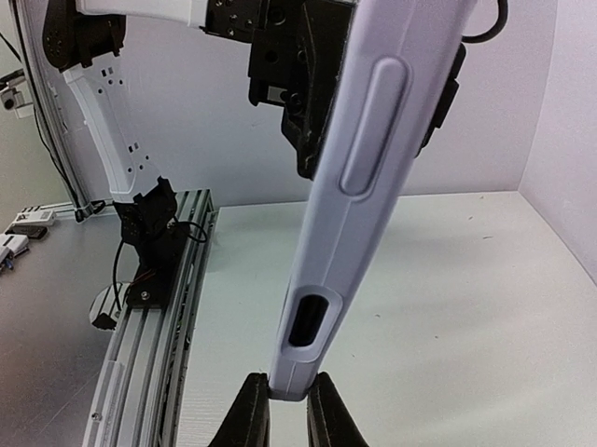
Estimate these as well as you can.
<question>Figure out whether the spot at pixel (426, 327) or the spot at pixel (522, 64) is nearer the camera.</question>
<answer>the spot at pixel (426, 327)</answer>
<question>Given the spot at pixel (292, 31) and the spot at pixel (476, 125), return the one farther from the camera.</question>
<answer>the spot at pixel (476, 125)</answer>
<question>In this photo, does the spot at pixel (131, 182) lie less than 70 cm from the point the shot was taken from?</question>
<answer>yes</answer>
